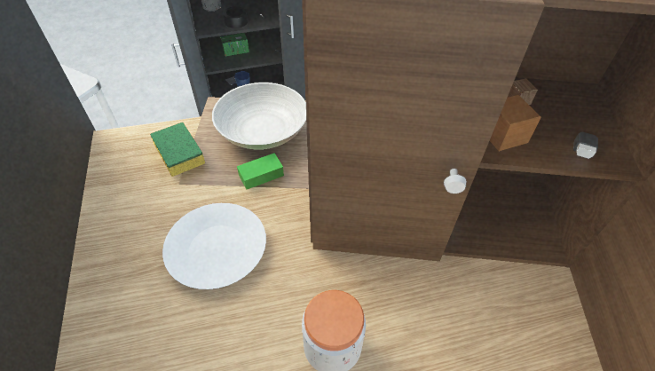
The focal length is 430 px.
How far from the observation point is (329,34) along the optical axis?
0.435 m

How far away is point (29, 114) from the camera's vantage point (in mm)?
678

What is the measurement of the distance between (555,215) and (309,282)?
0.470m

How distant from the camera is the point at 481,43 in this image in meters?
0.423

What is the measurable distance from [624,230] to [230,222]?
0.618 meters

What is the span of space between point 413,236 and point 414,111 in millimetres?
258

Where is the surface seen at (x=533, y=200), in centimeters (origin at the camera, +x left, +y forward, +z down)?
(-39.5, 81.7, 2.8)

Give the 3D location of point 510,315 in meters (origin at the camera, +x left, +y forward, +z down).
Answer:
(-0.291, 0.679, 0.206)

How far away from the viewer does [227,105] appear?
94.8 centimetres

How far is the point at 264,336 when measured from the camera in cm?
65.5

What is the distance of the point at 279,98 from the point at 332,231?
0.401m

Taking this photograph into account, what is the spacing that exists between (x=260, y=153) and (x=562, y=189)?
584 millimetres

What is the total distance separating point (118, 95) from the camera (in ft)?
7.562

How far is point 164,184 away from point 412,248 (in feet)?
1.595

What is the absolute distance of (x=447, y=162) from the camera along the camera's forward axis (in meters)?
0.554

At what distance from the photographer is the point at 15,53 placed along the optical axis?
66.7 centimetres

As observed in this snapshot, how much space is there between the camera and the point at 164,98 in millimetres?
2292

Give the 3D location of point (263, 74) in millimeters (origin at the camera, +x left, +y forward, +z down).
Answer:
(359, 2423, -621)
